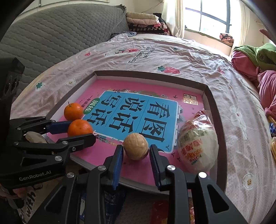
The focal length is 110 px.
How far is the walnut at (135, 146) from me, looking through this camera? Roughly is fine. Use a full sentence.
The camera is separated from the walnut at (135, 146) by 4 inches.

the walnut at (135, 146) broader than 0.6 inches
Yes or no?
yes

